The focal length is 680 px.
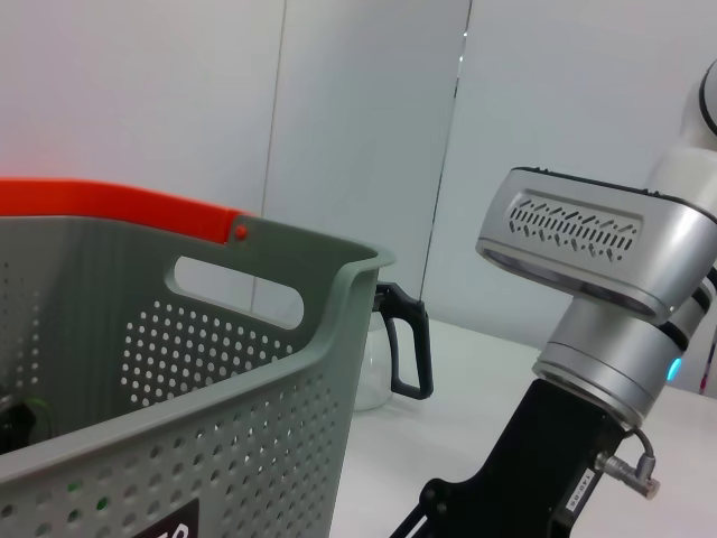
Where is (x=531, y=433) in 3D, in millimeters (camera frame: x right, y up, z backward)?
(91, -81, -349)

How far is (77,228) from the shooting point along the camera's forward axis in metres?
0.458

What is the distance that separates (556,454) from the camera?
0.338 meters

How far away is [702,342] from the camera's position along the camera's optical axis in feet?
2.858

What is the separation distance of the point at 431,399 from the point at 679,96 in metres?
0.493

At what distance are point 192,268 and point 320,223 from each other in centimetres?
19.6

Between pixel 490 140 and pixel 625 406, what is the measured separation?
0.668 meters

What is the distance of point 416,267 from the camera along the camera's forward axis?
1010 mm

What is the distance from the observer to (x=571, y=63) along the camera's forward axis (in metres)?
0.890

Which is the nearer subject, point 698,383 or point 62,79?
point 62,79

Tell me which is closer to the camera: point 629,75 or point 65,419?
point 65,419

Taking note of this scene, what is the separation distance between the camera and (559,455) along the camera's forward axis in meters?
0.338

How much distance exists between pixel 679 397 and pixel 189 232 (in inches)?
25.28

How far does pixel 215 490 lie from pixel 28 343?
0.822 feet

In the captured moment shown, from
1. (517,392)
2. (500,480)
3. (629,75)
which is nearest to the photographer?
(500,480)

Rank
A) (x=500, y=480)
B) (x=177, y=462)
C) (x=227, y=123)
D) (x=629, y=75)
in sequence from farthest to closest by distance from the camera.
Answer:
1. (x=629, y=75)
2. (x=227, y=123)
3. (x=500, y=480)
4. (x=177, y=462)

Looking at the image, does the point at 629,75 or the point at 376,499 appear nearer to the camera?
the point at 376,499

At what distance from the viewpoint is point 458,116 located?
0.968 meters

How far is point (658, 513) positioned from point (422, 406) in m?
0.222

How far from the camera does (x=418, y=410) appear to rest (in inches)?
25.75

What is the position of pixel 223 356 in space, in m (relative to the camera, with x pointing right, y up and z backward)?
(-0.083, -0.054, -0.442)

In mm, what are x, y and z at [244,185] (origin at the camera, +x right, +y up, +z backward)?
(-100, 83, -640)

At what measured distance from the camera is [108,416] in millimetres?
483
